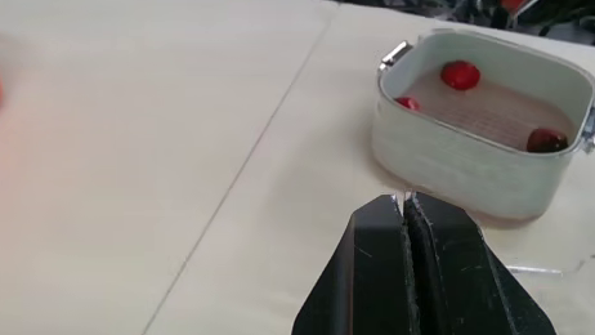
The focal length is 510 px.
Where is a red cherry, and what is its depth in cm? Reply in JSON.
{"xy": [460, 75], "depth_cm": 43.3}
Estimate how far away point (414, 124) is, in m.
0.341
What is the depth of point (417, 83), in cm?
42.9
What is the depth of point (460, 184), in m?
0.349
